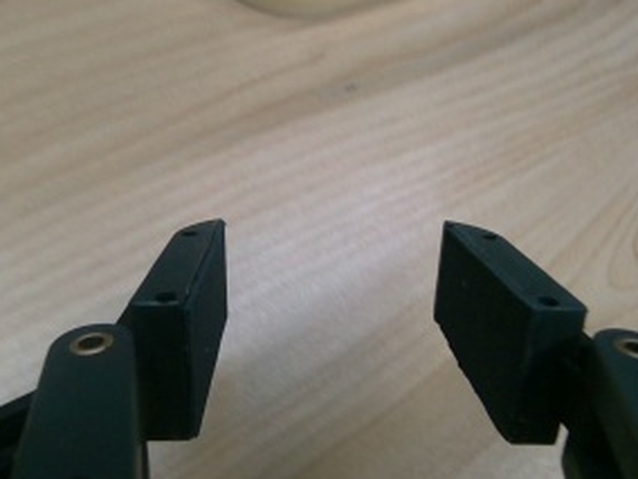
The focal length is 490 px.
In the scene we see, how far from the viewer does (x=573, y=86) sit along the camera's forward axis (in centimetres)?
20.5

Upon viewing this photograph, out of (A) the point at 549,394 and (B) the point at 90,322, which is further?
(B) the point at 90,322

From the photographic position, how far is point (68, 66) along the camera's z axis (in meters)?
0.166

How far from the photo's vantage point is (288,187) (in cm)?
15.2

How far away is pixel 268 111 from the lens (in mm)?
169

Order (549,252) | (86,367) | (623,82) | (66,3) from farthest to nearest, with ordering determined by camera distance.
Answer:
1. (623,82)
2. (66,3)
3. (549,252)
4. (86,367)

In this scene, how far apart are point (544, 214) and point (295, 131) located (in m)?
0.086

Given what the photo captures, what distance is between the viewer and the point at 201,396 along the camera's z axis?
77 mm

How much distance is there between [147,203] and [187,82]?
0.056 metres

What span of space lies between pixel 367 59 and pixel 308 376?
13.1 centimetres

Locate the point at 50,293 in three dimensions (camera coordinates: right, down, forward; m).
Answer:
(-0.069, 0.014, 0.120)

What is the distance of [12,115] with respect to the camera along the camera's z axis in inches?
5.87

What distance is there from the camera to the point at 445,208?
158mm

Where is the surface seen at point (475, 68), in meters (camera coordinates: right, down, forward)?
(0.063, -0.070, 0.202)

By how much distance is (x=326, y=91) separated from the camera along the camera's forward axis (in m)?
0.180

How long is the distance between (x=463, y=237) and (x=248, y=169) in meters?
0.081

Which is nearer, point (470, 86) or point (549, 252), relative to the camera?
point (549, 252)

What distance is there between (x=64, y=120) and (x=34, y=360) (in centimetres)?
8.1

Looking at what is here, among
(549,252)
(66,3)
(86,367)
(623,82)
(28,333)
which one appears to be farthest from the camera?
(623,82)

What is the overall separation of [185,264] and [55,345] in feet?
0.078

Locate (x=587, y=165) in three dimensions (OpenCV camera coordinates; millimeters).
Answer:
(96, -27, 180)

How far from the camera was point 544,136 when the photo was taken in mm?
186

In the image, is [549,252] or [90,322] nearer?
[90,322]
